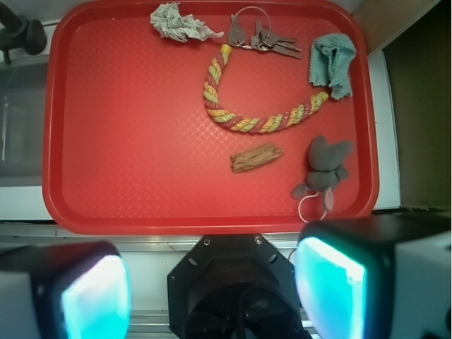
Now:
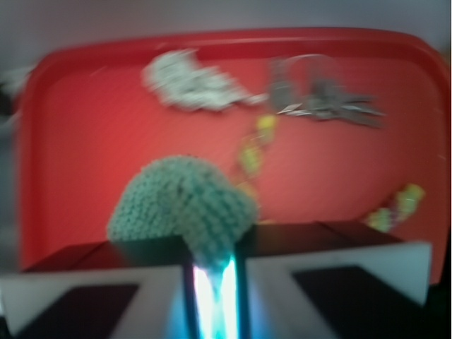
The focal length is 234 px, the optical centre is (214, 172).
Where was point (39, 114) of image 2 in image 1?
[68, 45]
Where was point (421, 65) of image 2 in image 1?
[329, 20]
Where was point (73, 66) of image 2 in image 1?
[95, 14]
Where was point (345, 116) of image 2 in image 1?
[277, 50]
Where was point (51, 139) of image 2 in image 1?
[75, 63]
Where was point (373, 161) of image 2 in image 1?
[296, 78]
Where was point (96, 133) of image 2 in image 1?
[110, 58]
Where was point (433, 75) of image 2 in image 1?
[337, 26]
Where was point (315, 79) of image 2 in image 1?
[258, 27]
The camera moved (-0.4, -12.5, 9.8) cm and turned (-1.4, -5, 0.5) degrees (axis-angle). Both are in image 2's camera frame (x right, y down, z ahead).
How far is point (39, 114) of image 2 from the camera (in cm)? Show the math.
In image 1: (68, 45)
Lens distortion: too large to triangulate
Depth ≈ 22.2 cm
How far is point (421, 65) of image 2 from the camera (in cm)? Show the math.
In image 1: (329, 20)
Lens distortion: too large to triangulate
Depth ≈ 19.3 cm
